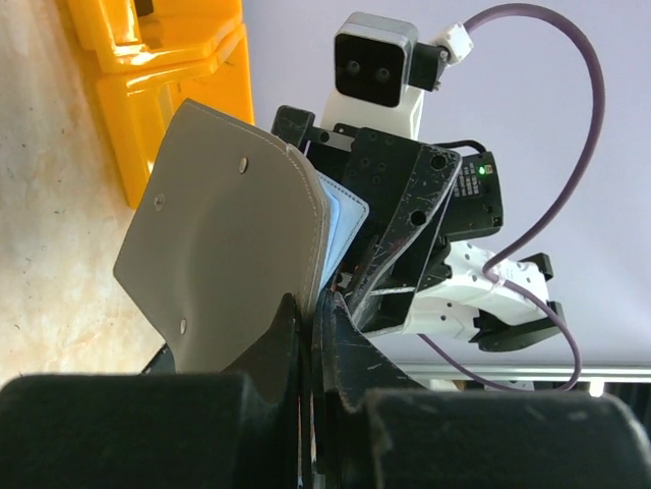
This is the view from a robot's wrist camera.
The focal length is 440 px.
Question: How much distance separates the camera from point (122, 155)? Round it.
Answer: ~12 in.

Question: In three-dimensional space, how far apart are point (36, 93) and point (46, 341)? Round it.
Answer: ~6 in.

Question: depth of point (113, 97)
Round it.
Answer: ~11 in.

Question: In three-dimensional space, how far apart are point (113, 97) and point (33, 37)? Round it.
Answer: ~2 in.

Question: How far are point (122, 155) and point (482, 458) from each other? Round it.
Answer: ~13 in.

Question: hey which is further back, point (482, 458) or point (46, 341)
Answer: Point (46, 341).

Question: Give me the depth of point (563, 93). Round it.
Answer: ~31 in.

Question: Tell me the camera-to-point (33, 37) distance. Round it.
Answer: ~9 in.

